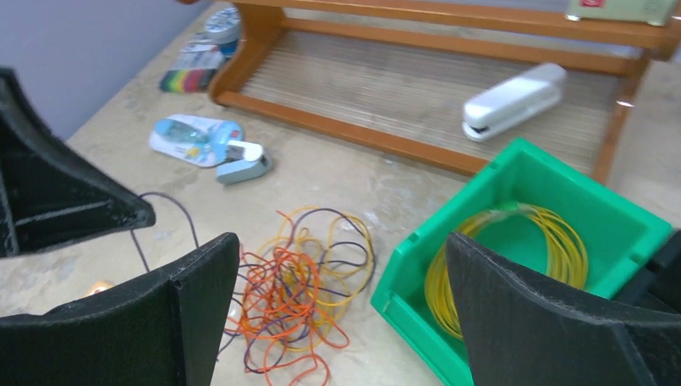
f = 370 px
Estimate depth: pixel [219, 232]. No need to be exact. About 0.43 m from the camera.
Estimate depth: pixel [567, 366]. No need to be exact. About 0.07 m from the camera.
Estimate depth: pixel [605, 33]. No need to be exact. About 0.23 m from the camera.
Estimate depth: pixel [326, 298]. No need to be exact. About 0.35 m from the camera.
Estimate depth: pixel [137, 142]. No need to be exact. About 0.57 m from the camera.
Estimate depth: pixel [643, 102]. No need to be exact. About 0.37 m from the camera.
